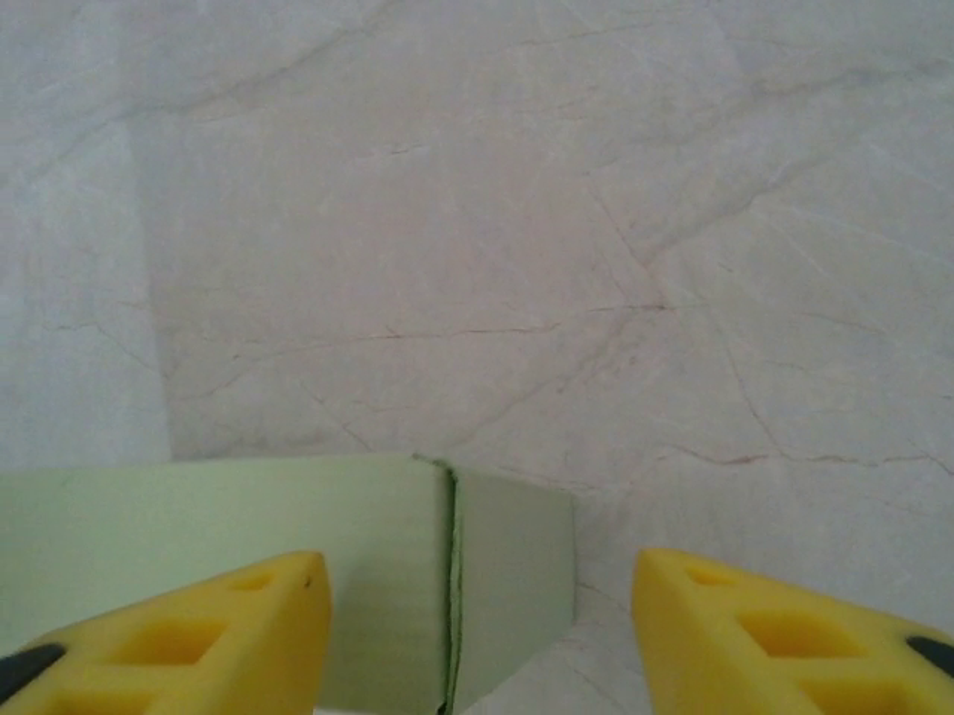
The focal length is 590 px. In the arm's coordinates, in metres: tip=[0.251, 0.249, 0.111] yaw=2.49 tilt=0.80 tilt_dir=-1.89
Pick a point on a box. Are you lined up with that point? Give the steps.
Box: at (224, 551)
Spot straight below the gripper: (505, 574)
Error right in the picture ~ -0.049 m
Error up in the picture ~ 0.004 m
Picture right, in the arm's axes = (cos(yaw), sin(yaw)) = (cos(2.49), sin(2.49)) = (-0.795, 0.606)
Picture up, in the arm's axes = (-sin(yaw), cos(yaw)) = (-0.606, -0.795)
Move = error right * picture right + error up * picture up = -0.049 * (-0.795, 0.606) + 0.004 * (-0.606, -0.795) = (0.037, -0.033) m
Target = tip + move = (0.251, 0.249) + (0.037, -0.033) = (0.288, 0.216) m
Distance to move = sqrt(0.037**2 + (-0.033)**2) = 0.050 m
Lined up (within 0.02 m)? 0.050 >= 0.02, so no
